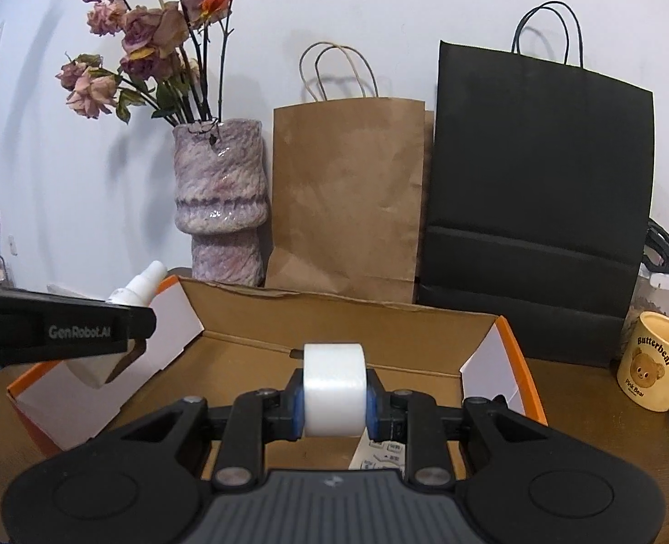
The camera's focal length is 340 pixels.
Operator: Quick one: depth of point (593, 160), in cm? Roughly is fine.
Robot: 25 cm
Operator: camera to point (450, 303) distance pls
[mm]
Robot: 343 mm
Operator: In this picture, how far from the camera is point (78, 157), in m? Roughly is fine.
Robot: 0.63 m
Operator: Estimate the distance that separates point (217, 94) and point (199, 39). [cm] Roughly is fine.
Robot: 14 cm
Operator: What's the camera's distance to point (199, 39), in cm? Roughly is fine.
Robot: 31 cm
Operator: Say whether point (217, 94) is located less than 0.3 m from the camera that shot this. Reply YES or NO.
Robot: NO
